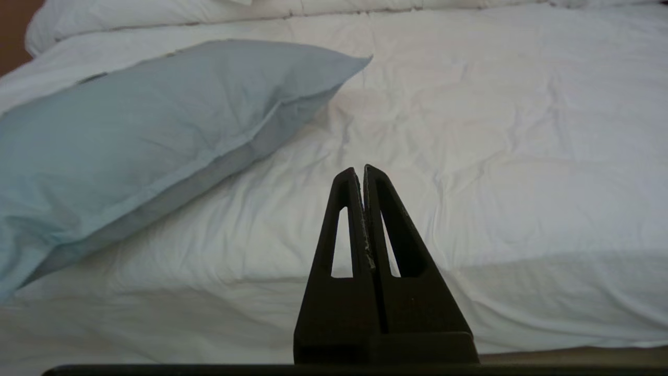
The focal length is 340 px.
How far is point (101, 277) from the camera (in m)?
0.43
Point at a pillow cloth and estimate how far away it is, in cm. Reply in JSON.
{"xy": [119, 147], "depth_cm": 36.1}
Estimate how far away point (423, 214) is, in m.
0.47
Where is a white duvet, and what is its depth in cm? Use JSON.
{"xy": [502, 107], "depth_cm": 65.9}
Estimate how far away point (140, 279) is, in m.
0.43
